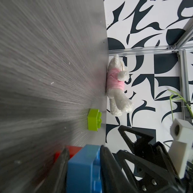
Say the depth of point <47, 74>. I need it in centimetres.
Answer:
Around 8.2 centimetres.
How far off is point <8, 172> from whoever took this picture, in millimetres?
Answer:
I'd estimate 53 millimetres.
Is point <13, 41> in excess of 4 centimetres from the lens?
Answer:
Yes.
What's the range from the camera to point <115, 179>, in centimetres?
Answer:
Point <115, 179> sits about 6.5 centimetres away.
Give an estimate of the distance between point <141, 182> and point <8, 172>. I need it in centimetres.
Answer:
21.1 centimetres
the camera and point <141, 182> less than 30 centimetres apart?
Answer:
Yes.
